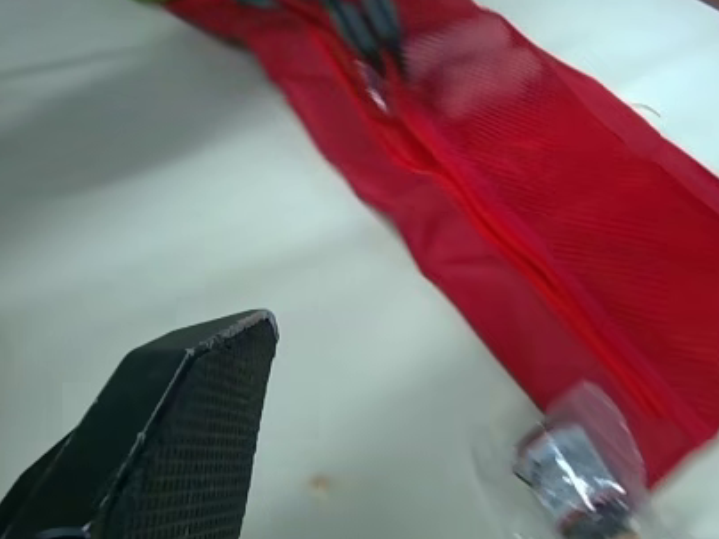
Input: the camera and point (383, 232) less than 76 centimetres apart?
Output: yes
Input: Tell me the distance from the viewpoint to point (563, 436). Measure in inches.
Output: around 10.0 inches
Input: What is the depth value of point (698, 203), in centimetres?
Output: around 35.5 centimetres
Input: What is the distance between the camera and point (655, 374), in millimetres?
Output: around 284 millimetres
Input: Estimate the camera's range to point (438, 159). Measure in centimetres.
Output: around 37.1 centimetres
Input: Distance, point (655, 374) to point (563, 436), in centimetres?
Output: around 6.0 centimetres
